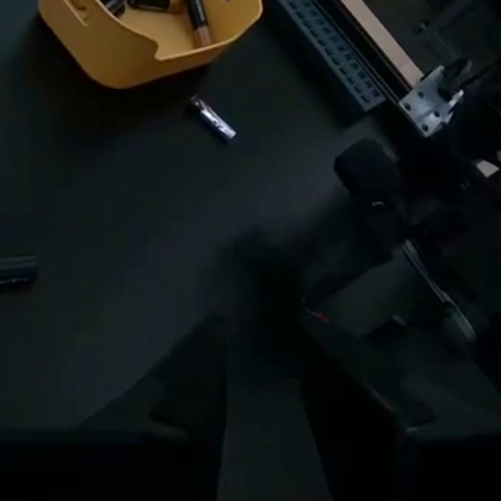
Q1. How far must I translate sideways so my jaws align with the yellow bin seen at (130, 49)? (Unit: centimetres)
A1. Left: 6.5 centimetres.

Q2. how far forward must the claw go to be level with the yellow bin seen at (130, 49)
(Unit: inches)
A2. About 7.9 inches.

